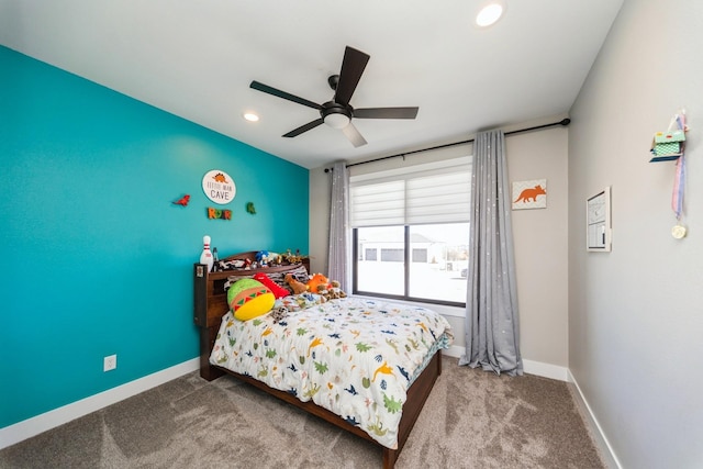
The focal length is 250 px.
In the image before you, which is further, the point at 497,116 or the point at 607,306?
the point at 497,116

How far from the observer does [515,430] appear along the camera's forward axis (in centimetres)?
181

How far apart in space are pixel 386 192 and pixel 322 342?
231cm

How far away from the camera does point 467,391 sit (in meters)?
2.28

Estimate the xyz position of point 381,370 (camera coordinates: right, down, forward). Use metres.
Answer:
(0.18, 0.82, 1.53)

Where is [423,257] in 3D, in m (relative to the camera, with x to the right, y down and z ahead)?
(0.96, 0.31, 3.39)

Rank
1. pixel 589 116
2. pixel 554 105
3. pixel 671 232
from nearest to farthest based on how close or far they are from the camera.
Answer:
pixel 671 232
pixel 589 116
pixel 554 105

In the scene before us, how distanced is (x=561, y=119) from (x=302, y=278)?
10.8 feet

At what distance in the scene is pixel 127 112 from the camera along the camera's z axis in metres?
2.23

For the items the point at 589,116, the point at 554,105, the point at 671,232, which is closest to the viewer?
the point at 671,232

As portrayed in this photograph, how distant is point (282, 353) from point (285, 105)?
7.05ft

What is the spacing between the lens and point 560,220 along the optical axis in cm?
250

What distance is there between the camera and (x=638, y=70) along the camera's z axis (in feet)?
4.09

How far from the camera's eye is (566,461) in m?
1.54

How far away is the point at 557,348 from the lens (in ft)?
8.17

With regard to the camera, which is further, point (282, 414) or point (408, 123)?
point (408, 123)

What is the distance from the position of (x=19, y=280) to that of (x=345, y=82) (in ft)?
8.31

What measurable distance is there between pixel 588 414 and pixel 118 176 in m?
4.14

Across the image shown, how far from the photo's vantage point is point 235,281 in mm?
2654

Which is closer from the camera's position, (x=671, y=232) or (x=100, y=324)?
(x=671, y=232)

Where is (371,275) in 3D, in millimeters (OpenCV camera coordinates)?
(304, 609, 3814)

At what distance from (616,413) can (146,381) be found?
137 inches

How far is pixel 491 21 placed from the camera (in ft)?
4.83
